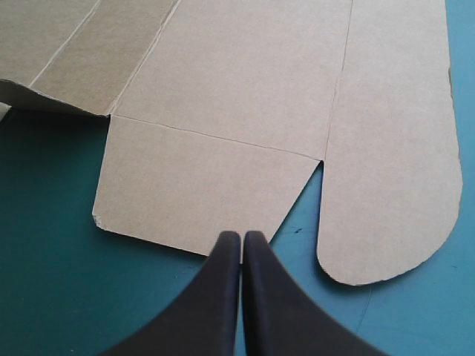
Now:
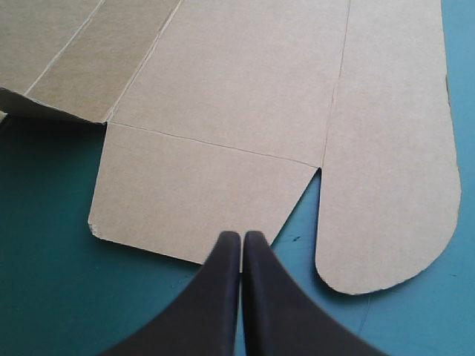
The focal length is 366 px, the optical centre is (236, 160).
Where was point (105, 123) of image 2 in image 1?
[108, 116]
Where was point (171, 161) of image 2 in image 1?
[174, 153]
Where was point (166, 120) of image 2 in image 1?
[169, 113]
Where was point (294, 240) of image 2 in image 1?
[296, 232]
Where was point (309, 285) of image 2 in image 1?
[310, 276]
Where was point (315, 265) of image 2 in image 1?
[316, 257]
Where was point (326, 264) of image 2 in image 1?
[328, 255]
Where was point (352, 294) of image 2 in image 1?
[353, 285]
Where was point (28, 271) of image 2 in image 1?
[34, 261]
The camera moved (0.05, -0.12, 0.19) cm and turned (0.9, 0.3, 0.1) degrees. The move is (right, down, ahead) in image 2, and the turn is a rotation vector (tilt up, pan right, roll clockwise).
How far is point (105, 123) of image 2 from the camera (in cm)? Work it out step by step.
In image 1: (108, 116)
Lens distortion: small
Without the rotation = (108, 116) rotated by (-0.9, -0.3, -0.1) degrees = (106, 122)
Disparity in x = 106 - 105 = 1 px, too small to triangulate
Depth by eye ≈ 31.1 cm
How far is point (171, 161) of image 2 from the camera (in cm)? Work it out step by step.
In image 1: (174, 153)
Lens distortion: small
Without the rotation = (174, 153) rotated by (-0.9, -0.3, -0.1) degrees = (172, 159)
Disparity in y = 159 - 161 = -2 px, too small to triangulate
Depth by eye ≈ 28.6 cm
